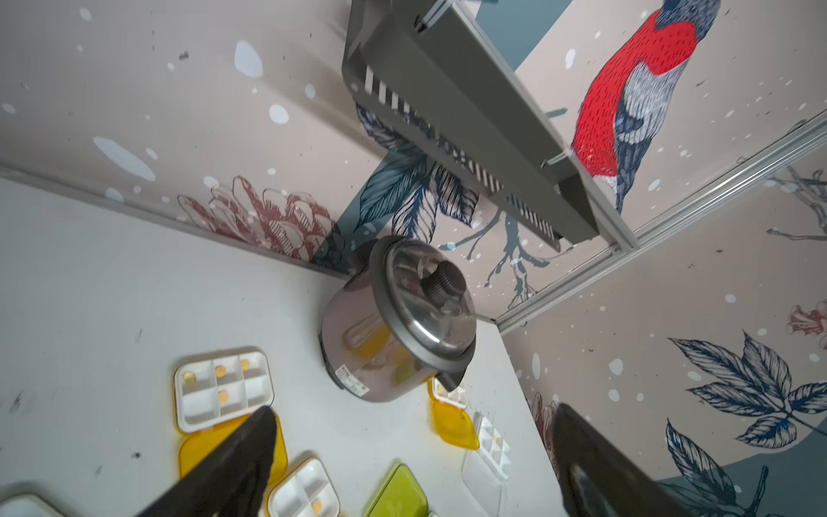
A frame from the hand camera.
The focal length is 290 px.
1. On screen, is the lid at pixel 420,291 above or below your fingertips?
The lid at pixel 420,291 appears above the fingertips in the picture.
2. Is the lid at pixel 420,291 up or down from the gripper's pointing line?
The gripper should go down.
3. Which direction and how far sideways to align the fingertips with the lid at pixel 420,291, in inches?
Looks like 0.5 inches to the right.
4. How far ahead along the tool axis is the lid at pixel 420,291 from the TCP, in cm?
Around 25.1 centimetres to go.
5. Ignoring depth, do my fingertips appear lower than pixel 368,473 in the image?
No.
